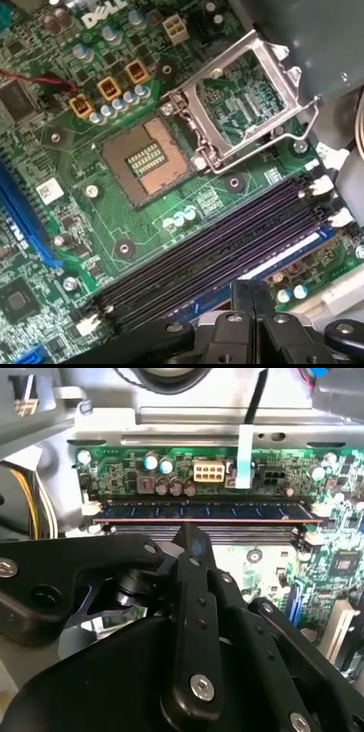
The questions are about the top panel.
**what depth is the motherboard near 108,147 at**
The camera is 0.218 m from the motherboard near 108,147.

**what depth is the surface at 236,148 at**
The camera is 0.200 m from the surface at 236,148.

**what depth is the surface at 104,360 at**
The camera is 0.095 m from the surface at 104,360.

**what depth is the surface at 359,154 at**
The camera is 0.213 m from the surface at 359,154.

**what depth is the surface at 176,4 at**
The camera is 0.213 m from the surface at 176,4.

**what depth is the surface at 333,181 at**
The camera is 0.204 m from the surface at 333,181.

